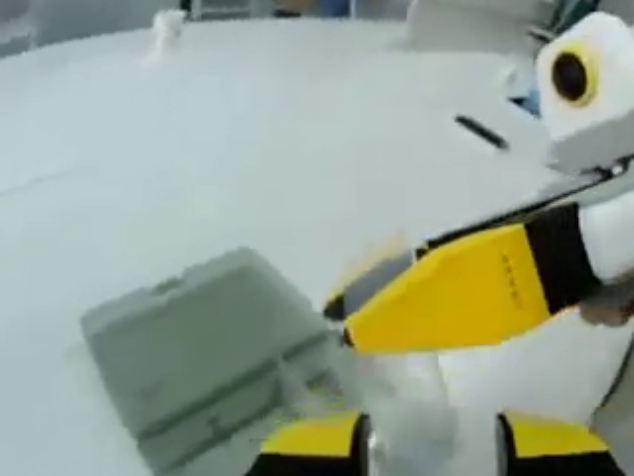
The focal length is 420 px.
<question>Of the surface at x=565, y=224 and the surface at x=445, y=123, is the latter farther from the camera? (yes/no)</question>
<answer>Yes.</answer>
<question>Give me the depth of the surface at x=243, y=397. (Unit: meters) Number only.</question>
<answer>0.262</answer>
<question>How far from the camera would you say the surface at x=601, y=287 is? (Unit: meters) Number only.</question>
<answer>0.091</answer>
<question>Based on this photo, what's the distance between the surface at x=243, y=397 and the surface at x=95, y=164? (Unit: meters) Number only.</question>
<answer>0.367</answer>
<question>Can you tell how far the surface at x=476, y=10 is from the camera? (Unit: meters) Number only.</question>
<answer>1.142</answer>
